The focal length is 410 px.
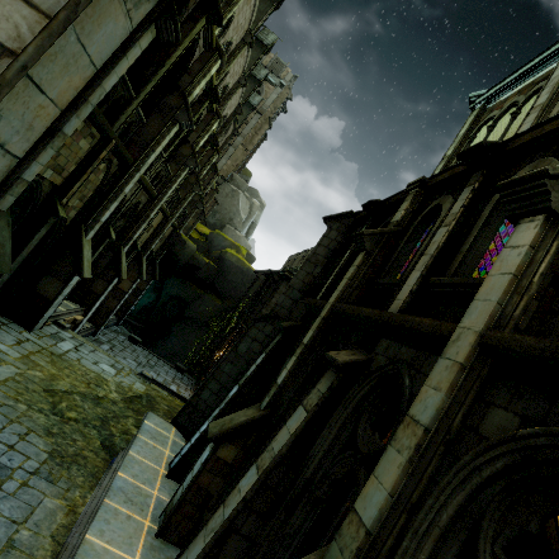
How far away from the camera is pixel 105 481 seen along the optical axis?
914cm

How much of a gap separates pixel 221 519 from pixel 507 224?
19.3 ft

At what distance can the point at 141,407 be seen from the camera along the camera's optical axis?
1386 centimetres

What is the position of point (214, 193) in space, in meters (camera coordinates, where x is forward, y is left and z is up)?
(39.22, 6.05, 8.32)

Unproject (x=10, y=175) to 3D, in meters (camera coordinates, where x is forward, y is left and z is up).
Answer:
(4.08, 2.55, 1.01)

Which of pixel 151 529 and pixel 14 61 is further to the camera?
pixel 151 529

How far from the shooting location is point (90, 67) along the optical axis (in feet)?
13.3

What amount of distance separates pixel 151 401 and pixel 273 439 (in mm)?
9809

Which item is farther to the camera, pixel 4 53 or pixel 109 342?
pixel 109 342

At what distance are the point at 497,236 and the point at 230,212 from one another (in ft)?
141

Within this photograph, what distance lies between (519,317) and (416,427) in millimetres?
1398

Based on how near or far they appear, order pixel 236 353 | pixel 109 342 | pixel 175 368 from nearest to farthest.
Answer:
1. pixel 236 353
2. pixel 109 342
3. pixel 175 368

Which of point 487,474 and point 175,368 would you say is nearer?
point 487,474

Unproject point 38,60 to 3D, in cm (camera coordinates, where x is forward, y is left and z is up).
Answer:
(333, 191, 176)

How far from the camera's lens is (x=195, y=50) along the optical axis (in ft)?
48.1

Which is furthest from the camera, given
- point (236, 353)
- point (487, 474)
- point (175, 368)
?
point (175, 368)

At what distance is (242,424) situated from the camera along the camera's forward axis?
820cm

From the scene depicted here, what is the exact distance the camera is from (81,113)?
9.39m

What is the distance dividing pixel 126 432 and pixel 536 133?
1172 cm

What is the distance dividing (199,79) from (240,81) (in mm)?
20147

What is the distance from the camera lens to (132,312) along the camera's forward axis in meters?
38.8

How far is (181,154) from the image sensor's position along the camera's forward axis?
21065 millimetres

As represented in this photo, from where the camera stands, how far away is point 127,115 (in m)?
12.5
